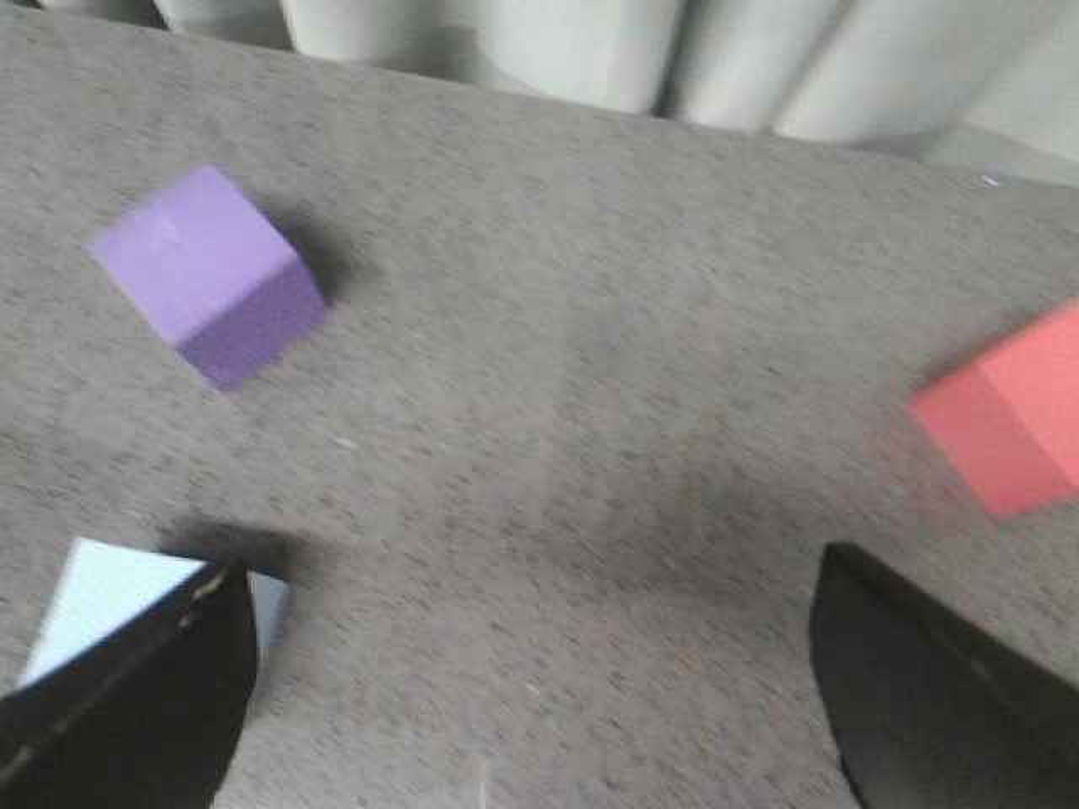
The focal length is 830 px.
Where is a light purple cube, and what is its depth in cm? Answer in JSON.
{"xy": [211, 273], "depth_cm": 32.7}
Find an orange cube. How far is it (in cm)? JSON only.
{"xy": [1002, 413], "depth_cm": 32.6}
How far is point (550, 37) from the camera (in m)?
0.401
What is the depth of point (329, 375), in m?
0.378
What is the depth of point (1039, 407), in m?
0.321
